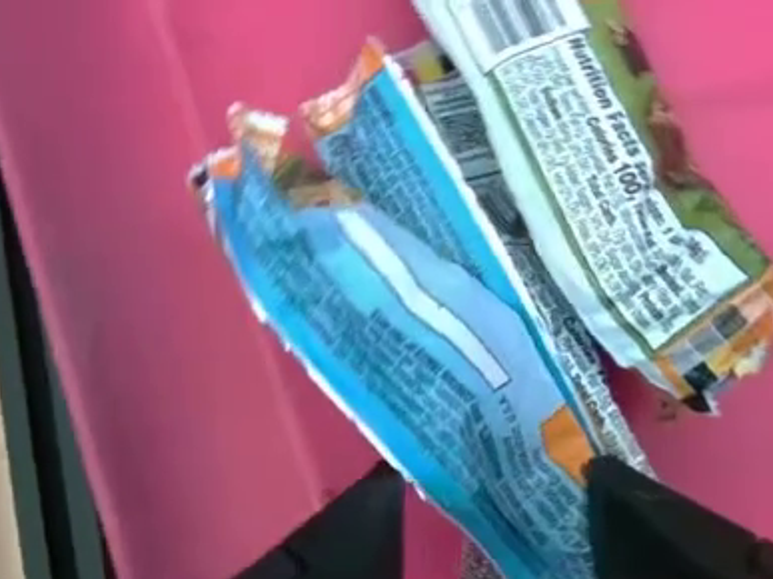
Is it a move to the right to line the TCP up with the bright blue granola bar seen at column 386, row 300? Return a boolean. False
In the hand cam, gripper up or down to aim squarely at the bright blue granola bar seen at column 386, row 300? up
i need the depth for the bright blue granola bar seen at column 386, row 300
Use cm. 10.9
